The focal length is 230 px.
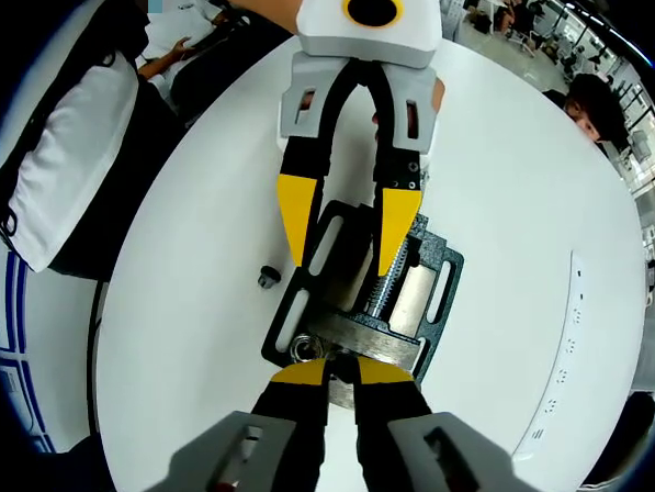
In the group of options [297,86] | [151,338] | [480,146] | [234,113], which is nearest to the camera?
[297,86]

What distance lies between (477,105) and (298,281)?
35.5 centimetres

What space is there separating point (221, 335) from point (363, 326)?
0.437 feet

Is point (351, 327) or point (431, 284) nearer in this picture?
point (351, 327)

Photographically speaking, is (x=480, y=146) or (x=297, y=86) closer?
(x=297, y=86)

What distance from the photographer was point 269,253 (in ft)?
0.674

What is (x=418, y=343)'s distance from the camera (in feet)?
0.460

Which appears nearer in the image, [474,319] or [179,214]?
[474,319]

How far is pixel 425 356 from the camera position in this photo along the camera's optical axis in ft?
0.553

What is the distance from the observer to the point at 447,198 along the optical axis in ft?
0.693

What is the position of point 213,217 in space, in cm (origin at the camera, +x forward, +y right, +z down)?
(21.9, -11.8, -2.9)

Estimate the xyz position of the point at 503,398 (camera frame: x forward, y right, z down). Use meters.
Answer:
(0.151, 0.182, 0.161)

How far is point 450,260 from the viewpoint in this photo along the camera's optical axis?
190mm

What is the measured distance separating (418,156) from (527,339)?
0.755 feet

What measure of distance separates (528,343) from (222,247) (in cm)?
33.9

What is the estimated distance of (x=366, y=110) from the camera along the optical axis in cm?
24.7

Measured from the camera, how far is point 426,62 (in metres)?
0.096

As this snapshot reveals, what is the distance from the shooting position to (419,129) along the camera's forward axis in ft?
0.362

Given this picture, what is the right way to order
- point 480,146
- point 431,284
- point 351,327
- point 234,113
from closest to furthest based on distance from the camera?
point 351,327 < point 431,284 < point 480,146 < point 234,113

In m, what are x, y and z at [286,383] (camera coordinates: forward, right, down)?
(0.079, -0.017, 0.054)

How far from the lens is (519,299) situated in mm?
178

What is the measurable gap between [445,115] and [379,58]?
0.198 m

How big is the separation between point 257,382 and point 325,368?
0.400 feet
